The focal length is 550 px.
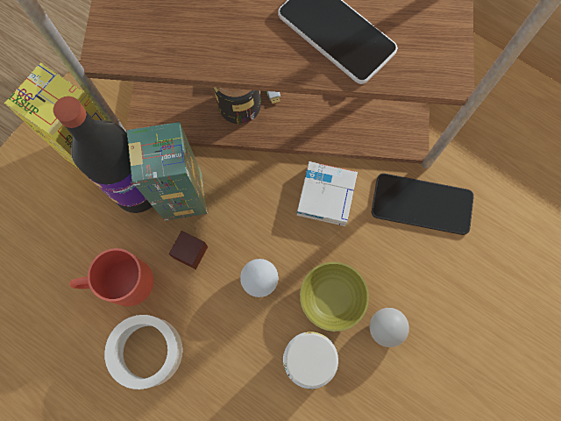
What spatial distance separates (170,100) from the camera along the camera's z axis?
0.908m

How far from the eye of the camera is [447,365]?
2.669 ft

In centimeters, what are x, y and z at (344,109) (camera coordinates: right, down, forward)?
(10.5, -16.8, 90.4)

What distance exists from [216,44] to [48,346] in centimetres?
50.9

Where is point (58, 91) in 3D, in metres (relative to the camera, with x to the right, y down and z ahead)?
(-0.285, -0.152, 0.701)

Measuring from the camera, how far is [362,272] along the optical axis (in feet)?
2.786

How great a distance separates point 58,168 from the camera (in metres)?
0.893

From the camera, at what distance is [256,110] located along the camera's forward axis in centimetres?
87.4

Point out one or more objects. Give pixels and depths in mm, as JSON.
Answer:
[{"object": "jar", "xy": [310, 360], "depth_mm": 725}, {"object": "box", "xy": [327, 194], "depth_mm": 854}, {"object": "bottle", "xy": [101, 153], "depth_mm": 667}, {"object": "block", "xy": [188, 250], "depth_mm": 817}]

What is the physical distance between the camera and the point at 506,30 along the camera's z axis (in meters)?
1.015

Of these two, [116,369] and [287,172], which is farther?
[287,172]

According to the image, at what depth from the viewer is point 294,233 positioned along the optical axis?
86.5cm

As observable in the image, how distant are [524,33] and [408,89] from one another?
17.3 cm

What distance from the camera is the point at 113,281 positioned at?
0.841 metres

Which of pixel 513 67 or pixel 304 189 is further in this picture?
pixel 513 67

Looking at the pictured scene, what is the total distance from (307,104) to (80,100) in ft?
1.199

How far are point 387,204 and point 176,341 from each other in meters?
0.384

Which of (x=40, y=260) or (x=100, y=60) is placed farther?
(x=40, y=260)
